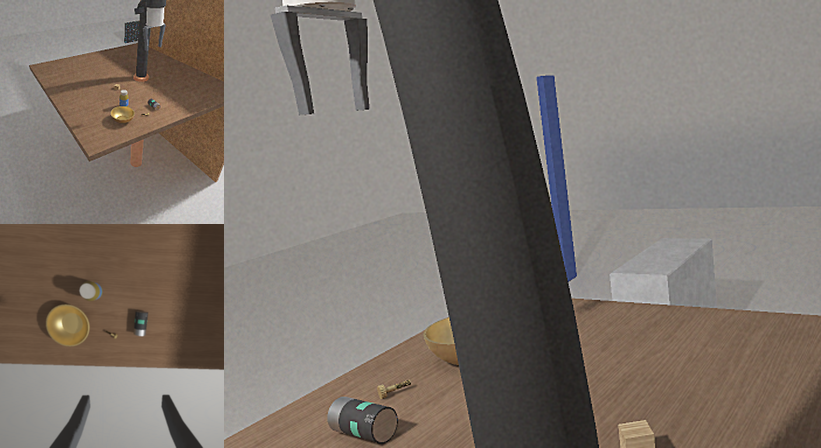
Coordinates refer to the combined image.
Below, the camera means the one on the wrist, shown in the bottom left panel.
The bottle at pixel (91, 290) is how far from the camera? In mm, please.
318 mm.
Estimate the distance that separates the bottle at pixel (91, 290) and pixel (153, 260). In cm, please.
18.0 cm.
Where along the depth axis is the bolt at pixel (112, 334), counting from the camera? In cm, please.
42.1 cm.
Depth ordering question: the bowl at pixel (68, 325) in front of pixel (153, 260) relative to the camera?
No.
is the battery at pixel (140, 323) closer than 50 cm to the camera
Yes.
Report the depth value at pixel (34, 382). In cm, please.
136.3 cm.
